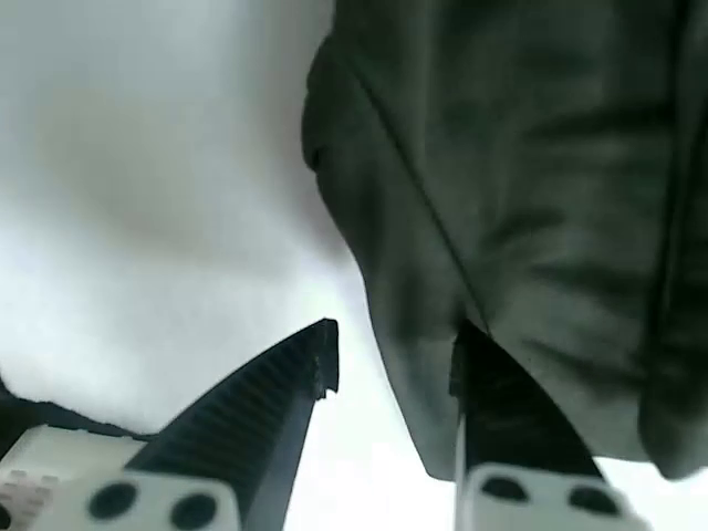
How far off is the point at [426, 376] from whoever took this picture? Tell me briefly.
Close to 0.145 m.
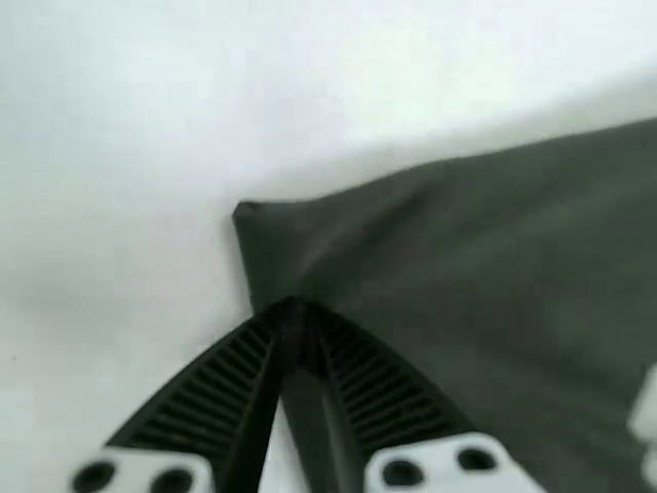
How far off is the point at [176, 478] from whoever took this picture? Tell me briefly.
Close to 0.074 m.
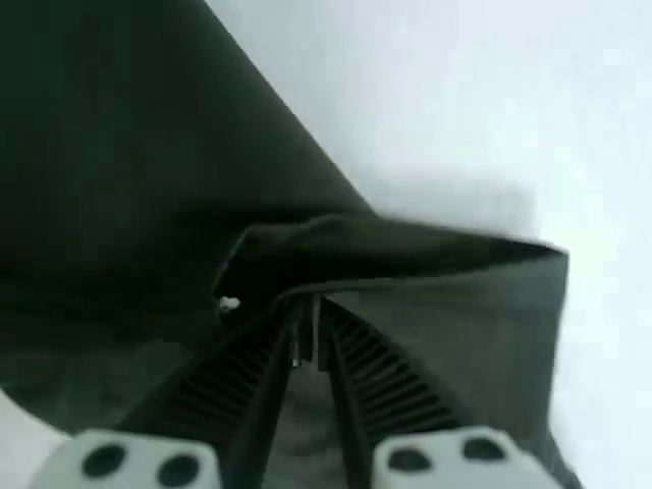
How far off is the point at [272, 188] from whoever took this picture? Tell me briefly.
Close to 0.132 m.
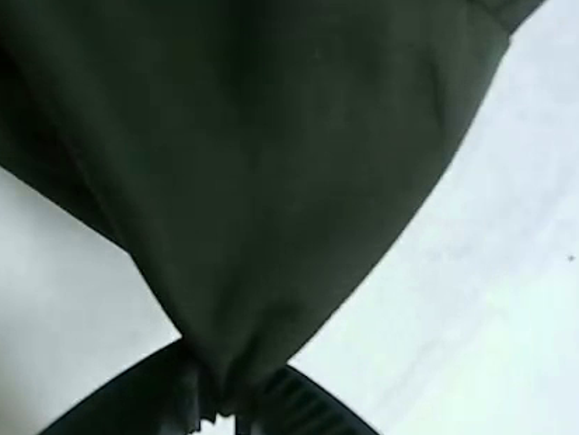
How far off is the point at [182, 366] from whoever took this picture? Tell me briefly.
Close to 0.120 m.
